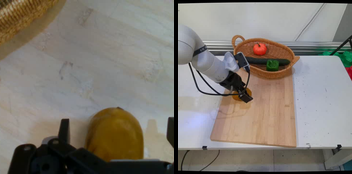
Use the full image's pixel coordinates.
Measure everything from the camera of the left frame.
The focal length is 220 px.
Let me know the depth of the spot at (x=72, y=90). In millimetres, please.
240 mm.
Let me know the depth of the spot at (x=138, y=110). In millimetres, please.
233 mm.
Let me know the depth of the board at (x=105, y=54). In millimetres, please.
246 mm.
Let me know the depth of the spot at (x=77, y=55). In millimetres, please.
248 mm.
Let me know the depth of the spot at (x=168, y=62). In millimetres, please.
241 mm.
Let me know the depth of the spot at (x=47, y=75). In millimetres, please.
244 mm.
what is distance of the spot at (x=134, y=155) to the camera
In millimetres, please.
185 mm.
